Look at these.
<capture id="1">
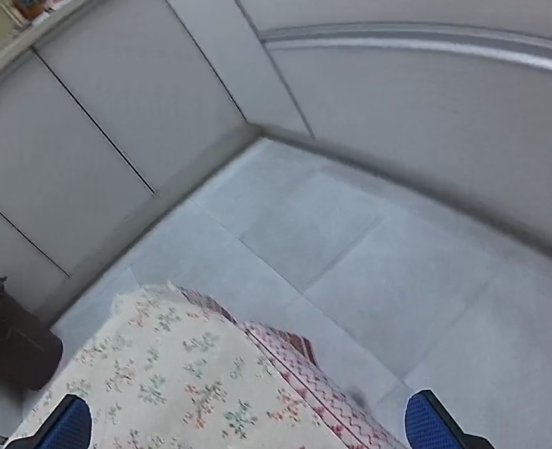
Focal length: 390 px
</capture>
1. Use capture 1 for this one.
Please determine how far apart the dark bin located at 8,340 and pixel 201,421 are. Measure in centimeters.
85.7 cm or so.
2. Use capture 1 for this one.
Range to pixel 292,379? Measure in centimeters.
The depth is 36.9 cm.
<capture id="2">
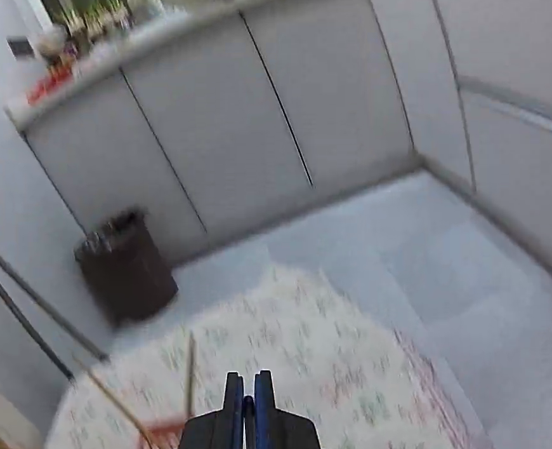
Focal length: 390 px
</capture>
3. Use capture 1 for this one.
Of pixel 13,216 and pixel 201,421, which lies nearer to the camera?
Pixel 201,421 is closer.
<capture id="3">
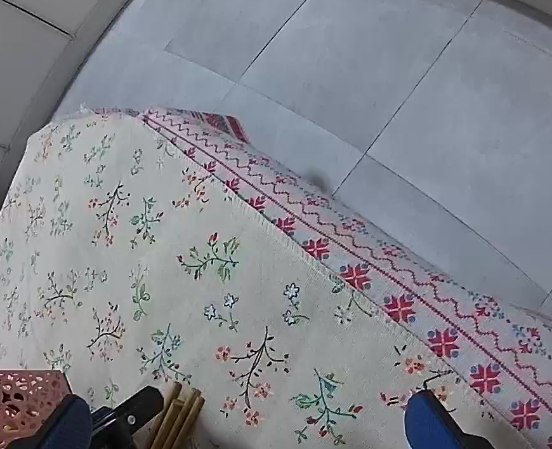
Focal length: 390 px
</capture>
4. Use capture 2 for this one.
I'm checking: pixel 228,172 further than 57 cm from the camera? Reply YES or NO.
YES
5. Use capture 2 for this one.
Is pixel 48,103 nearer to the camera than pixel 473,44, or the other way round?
Pixel 473,44, I think.
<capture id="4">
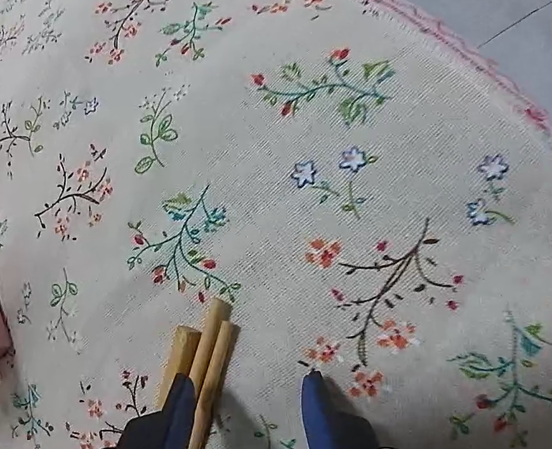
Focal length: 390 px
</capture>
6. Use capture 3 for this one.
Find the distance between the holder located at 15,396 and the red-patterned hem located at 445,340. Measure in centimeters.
About 32.9 cm apart.
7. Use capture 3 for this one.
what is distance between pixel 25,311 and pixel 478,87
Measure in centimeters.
About 63.2 cm.
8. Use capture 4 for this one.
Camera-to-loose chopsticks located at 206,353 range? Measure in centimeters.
13.1 cm from the camera.
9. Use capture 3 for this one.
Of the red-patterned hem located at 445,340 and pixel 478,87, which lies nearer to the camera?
The red-patterned hem located at 445,340 is nearer.
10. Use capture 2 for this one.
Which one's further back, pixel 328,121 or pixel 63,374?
The farther one is pixel 328,121.
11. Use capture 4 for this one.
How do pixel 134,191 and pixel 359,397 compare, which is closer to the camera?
Pixel 359,397 is the nearer one.
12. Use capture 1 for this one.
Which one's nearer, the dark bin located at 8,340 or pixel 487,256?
Pixel 487,256, I think.
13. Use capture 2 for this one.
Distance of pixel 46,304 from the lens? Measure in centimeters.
Maybe 73.8 cm.
